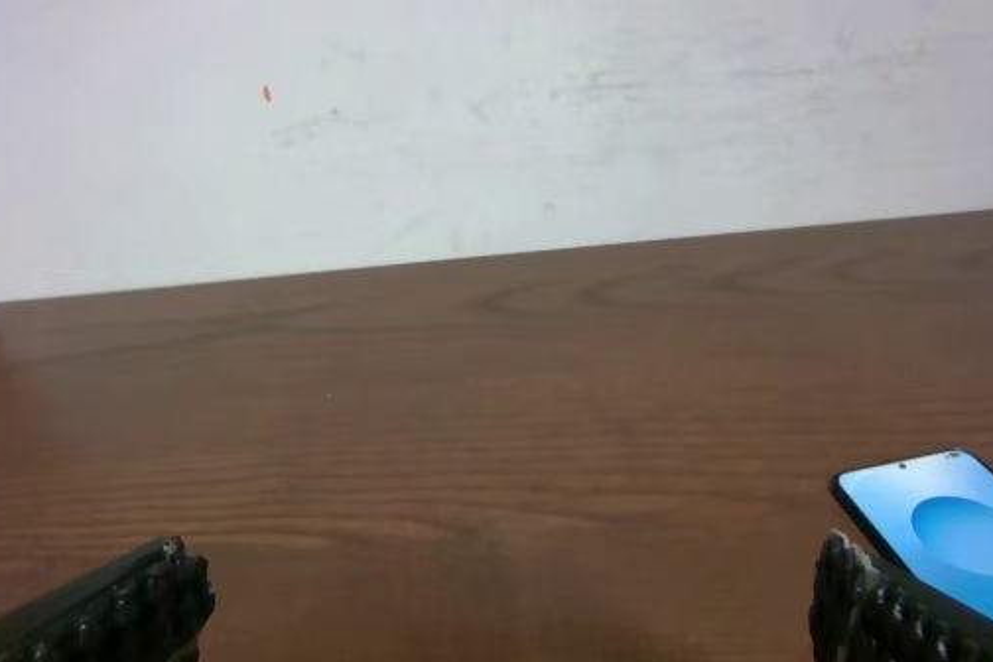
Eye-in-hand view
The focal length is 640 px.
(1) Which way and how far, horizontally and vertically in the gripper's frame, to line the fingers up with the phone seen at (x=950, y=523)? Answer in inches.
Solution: right 7.7 in, down 4.8 in
